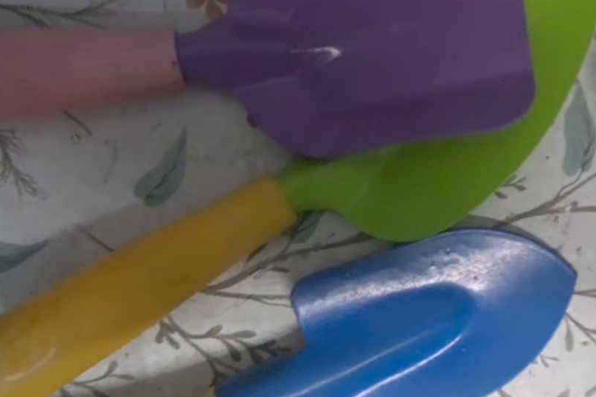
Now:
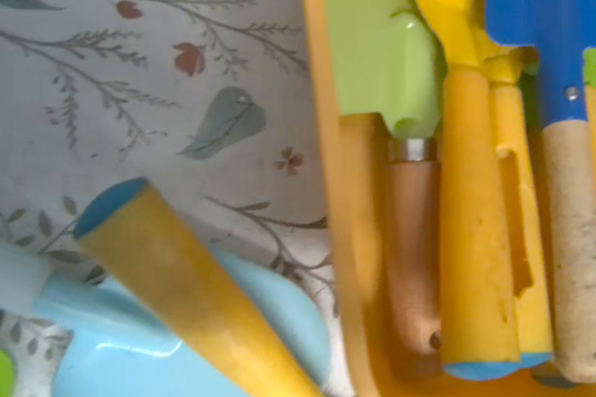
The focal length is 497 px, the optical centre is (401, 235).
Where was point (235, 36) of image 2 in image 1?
out of view
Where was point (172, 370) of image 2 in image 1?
out of view
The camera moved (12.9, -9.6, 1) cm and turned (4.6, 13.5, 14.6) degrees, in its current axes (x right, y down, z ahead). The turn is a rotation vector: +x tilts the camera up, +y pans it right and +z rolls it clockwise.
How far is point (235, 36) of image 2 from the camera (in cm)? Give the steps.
Match in image 1: out of view, so can't triangulate
Depth by eye ≈ 18.8 cm
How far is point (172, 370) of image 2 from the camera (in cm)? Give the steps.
Match in image 1: out of view, so can't triangulate
Depth by eye ≈ 17.7 cm
